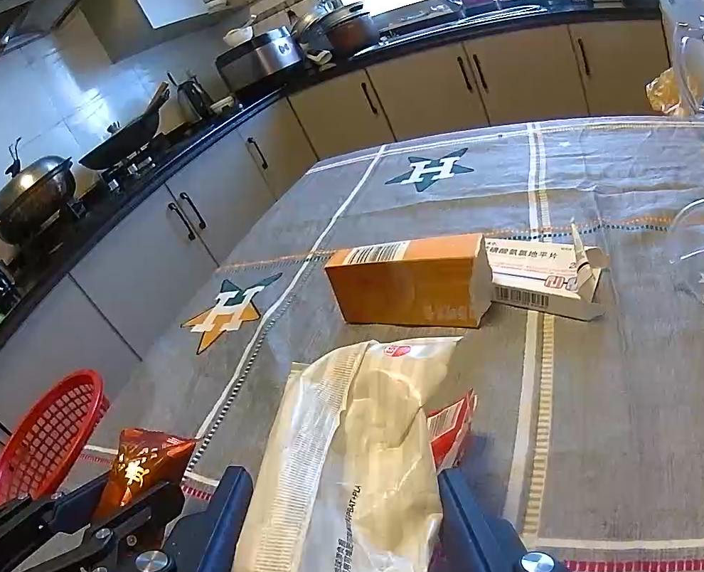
Which is the closer of the two, the basket at (50, 434) or the white plastic bag at (348, 526)?
Answer:
white plastic bag
Which is the closer of the two, the surface at (185, 190) or the surface at (542, 173)?
Answer:
surface at (542, 173)
Which is the closer of the two, the surface at (622, 555) or the surface at (689, 280)?
Answer:
surface at (622, 555)
Which is the closer of the two, the surface at (351, 128) or the surface at (478, 329)?
Answer:
surface at (478, 329)
I'd like the distance from the camera to the surface at (688, 518). Report lengths in centimeters. Number only.
Answer:
12.2
